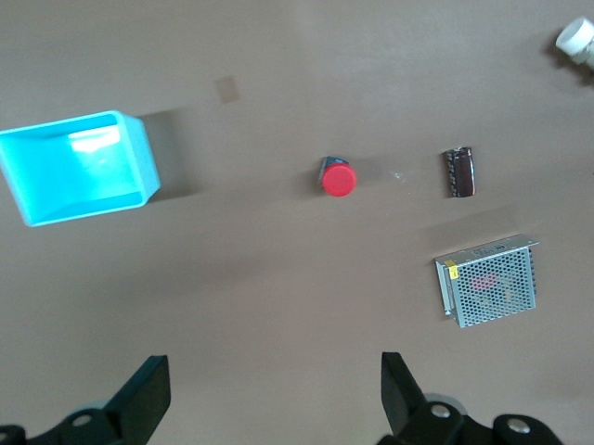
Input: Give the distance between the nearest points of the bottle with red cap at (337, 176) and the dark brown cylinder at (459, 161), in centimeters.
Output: Approx. 13.2 centimetres
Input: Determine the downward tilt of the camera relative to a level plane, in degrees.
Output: Approx. 74 degrees
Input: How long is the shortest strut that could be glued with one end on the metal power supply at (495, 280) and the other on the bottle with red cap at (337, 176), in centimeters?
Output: Approx. 17.8 centimetres
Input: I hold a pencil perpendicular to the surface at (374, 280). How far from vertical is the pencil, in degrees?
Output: Approx. 0 degrees
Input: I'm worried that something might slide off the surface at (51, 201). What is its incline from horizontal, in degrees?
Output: Approx. 84 degrees
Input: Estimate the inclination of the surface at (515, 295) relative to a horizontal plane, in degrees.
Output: Approx. 1 degree
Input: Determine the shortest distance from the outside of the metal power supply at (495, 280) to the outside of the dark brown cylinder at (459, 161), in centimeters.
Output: Approx. 7.7 centimetres
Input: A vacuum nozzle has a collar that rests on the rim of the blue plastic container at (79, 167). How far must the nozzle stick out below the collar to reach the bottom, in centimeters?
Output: Approx. 7.1 centimetres
